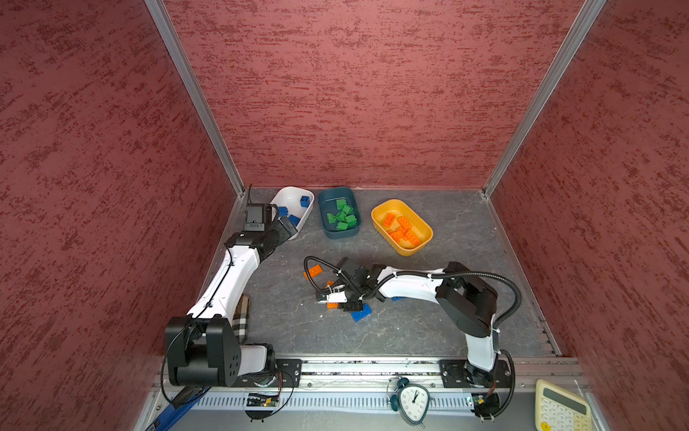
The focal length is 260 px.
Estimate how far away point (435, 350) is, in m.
0.81
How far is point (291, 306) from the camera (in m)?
0.89
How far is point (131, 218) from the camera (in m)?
0.66
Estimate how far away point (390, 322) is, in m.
0.86
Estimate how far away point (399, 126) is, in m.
1.01
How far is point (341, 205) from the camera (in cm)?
114.3
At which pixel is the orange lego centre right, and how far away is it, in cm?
(398, 237), 104.5 cm
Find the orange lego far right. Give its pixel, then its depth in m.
(407, 225), 1.080 m
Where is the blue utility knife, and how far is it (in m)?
(183, 407), 0.693 m
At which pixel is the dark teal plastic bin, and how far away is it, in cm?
(341, 218), 110.4 cm
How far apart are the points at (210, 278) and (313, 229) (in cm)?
43.3
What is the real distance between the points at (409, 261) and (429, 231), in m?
0.14
